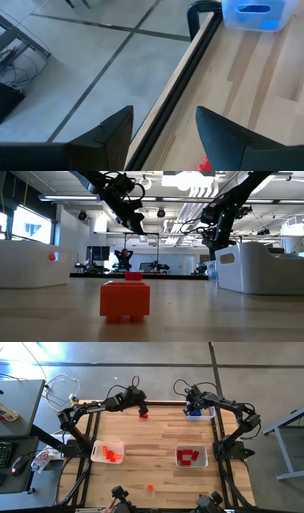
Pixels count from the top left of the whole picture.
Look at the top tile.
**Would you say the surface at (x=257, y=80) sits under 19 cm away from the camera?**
No.

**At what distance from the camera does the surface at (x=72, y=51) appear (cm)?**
Approximately 226 cm.

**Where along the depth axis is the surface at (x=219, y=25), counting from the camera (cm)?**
Approximately 39 cm.

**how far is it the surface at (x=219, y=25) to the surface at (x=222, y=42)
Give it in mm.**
Approximately 60 mm.

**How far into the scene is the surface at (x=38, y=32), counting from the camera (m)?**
Approximately 3.04 m.

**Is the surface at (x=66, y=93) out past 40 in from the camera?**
Yes.

